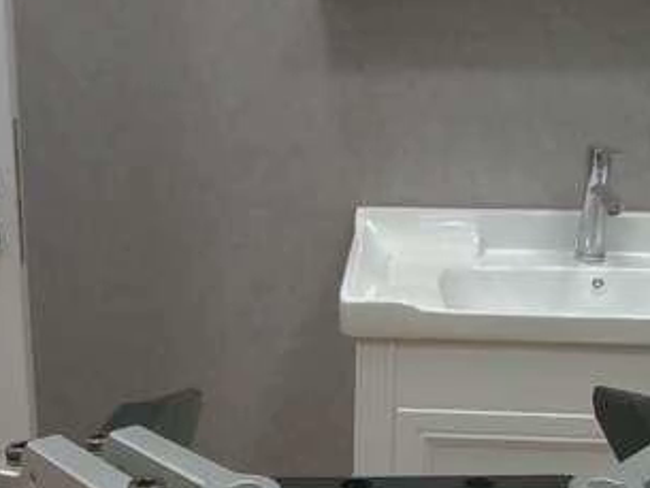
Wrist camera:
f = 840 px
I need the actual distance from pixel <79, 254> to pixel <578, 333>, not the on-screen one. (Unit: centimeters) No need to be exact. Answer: 94cm
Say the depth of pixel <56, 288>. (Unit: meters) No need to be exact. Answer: 1.58m
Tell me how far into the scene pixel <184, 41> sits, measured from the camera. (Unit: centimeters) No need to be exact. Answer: 145cm
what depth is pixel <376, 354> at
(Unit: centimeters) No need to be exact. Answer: 105cm
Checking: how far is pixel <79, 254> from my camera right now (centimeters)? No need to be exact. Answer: 156cm
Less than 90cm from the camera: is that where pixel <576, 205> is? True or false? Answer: false
